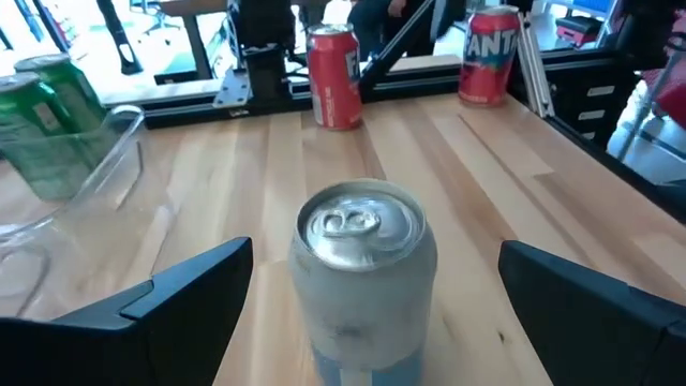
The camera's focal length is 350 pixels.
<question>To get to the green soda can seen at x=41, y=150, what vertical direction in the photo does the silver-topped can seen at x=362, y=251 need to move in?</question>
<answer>Up.</answer>
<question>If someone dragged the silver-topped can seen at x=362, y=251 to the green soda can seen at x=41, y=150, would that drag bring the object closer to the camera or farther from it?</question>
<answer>Farther.</answer>
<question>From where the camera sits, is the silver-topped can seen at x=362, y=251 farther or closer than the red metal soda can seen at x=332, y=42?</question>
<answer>Closer.</answer>
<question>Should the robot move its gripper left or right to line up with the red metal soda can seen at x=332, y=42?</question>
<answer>Left.</answer>
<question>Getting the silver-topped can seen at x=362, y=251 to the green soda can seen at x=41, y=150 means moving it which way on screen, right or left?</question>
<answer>Left.</answer>
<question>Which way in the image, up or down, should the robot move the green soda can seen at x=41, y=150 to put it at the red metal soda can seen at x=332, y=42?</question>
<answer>Up.</answer>
